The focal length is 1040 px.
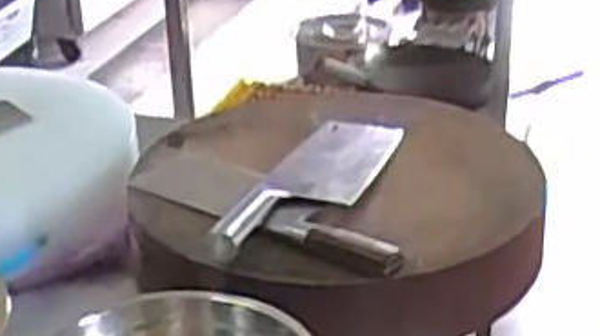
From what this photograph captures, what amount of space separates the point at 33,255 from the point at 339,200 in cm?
29.6

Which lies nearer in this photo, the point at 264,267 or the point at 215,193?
the point at 264,267

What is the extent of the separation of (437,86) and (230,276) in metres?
1.536

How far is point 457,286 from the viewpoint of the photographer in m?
0.883

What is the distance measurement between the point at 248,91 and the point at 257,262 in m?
1.741

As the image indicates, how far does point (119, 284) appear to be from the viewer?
1.009 m

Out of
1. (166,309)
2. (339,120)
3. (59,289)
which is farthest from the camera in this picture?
(339,120)

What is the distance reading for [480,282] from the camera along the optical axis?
892 millimetres

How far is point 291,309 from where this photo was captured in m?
0.873

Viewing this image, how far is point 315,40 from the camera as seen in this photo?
2.962 metres

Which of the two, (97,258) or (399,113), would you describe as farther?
(399,113)

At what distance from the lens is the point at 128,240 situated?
1.006 metres

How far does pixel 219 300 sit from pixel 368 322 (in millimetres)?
127

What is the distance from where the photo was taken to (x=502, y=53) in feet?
8.679

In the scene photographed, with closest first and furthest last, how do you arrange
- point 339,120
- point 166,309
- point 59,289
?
point 166,309 < point 59,289 < point 339,120

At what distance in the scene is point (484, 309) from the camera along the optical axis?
2.960ft

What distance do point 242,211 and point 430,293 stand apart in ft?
0.582

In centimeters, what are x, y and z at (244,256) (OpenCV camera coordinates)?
(-4.7, 7.5, 88.0)

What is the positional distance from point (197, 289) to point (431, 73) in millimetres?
1535

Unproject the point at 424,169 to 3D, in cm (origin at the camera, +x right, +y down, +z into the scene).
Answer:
(12.1, 0.2, 101.8)

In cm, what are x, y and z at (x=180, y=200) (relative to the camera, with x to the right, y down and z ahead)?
(-11.4, 3.1, 100.2)

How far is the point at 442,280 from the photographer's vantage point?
87.5cm
